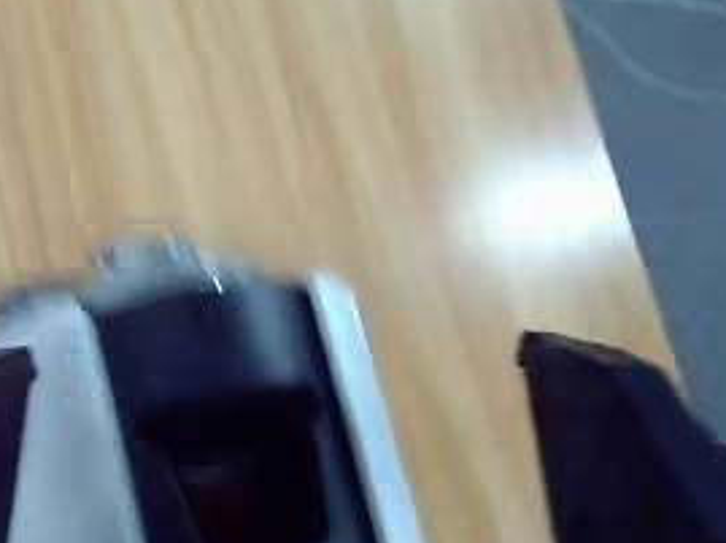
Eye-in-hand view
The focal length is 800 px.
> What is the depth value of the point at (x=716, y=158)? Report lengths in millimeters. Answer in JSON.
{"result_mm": 1834}
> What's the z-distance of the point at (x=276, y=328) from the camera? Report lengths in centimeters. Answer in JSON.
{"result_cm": 17.4}
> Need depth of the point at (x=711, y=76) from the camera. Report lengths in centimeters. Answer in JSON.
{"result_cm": 192.3}
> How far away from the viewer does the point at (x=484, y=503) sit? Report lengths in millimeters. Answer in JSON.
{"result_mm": 427}
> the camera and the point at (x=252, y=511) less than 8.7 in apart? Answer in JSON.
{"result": true}
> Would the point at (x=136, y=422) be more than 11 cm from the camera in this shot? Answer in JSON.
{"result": true}
